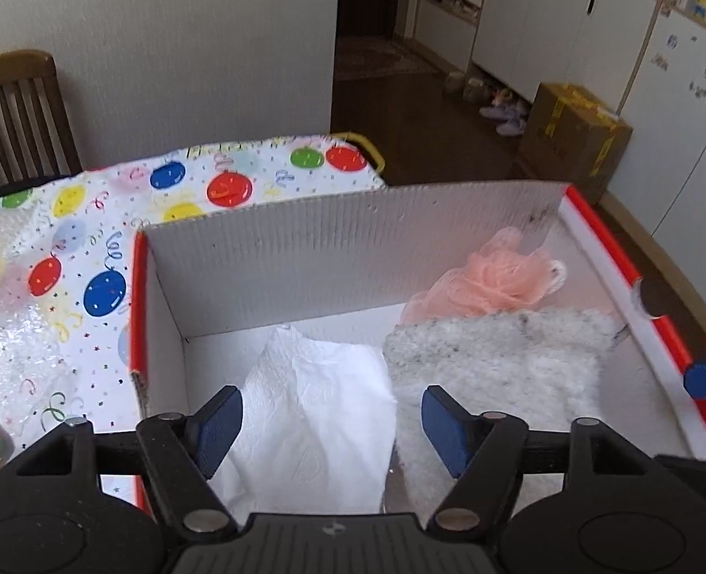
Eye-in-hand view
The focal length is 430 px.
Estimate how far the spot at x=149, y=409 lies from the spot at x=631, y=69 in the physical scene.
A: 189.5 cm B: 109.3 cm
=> A: 189.5 cm
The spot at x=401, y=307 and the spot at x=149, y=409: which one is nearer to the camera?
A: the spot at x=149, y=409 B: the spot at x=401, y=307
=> A: the spot at x=149, y=409
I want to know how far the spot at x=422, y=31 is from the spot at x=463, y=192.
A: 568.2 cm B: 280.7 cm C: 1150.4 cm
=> B: 280.7 cm
